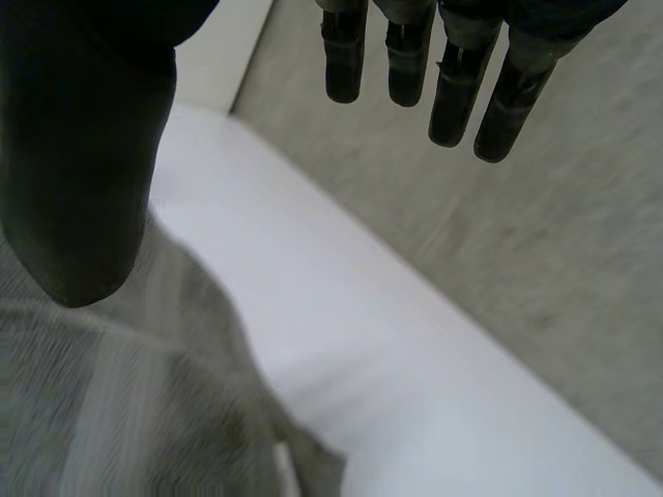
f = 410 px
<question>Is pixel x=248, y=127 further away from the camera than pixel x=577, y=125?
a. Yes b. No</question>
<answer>a</answer>
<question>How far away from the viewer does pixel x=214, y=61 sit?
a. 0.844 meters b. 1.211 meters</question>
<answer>a</answer>
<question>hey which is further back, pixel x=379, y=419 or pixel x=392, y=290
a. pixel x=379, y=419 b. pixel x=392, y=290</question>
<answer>b</answer>
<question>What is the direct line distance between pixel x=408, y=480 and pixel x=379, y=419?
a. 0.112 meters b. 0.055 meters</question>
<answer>b</answer>
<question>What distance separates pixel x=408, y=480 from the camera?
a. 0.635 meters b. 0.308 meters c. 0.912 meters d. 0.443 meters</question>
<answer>b</answer>
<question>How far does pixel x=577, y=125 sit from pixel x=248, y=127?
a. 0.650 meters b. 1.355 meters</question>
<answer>a</answer>
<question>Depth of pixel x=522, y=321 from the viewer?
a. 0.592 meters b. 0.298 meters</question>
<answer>a</answer>
